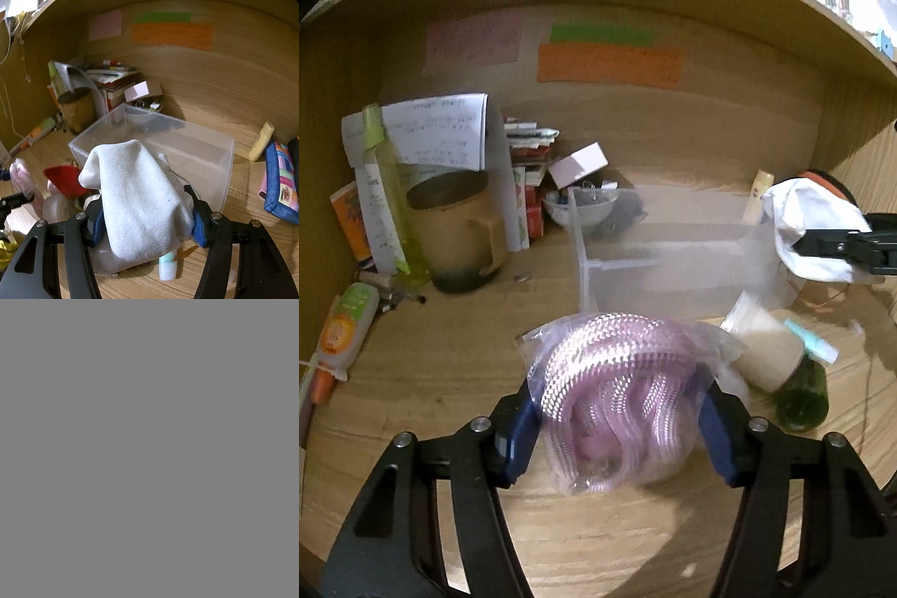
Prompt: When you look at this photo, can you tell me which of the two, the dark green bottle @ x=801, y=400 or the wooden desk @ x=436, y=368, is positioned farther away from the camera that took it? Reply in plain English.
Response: Of the dark green bottle @ x=801, y=400 and the wooden desk @ x=436, y=368, the more distant from the viewpoint is the wooden desk.

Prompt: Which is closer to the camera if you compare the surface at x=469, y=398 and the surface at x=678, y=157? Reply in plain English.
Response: Between the surface at x=678, y=157 and the surface at x=469, y=398, the nearer to the camera turns out to be the surface at x=469, y=398.

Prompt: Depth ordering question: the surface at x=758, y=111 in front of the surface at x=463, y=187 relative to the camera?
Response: no

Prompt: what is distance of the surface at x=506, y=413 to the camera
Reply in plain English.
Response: In camera coordinates, the surface at x=506, y=413 has a depth of 8.7 cm.

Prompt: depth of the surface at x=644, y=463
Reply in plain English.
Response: The camera sees the surface at x=644, y=463 at a depth of 10.4 cm.

